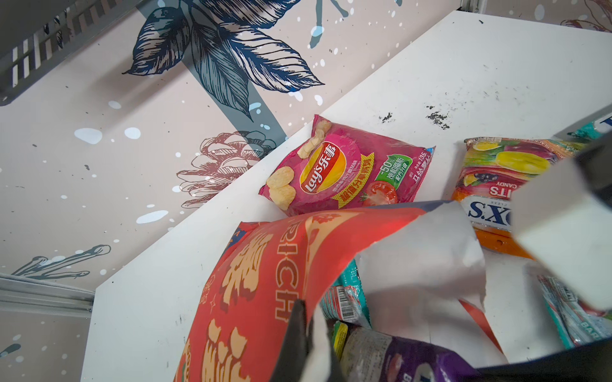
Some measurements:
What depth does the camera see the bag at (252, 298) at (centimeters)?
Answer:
12.6 centimeters from the camera.
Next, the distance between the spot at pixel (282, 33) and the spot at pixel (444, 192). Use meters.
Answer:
They're about 0.397 meters apart.
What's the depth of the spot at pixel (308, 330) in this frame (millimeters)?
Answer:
About 74 millimeters.
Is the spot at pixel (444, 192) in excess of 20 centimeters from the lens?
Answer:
Yes
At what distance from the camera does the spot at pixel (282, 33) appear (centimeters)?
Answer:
Looks like 42.2 centimeters.
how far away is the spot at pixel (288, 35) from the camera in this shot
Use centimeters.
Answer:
Its depth is about 42.8 centimeters.
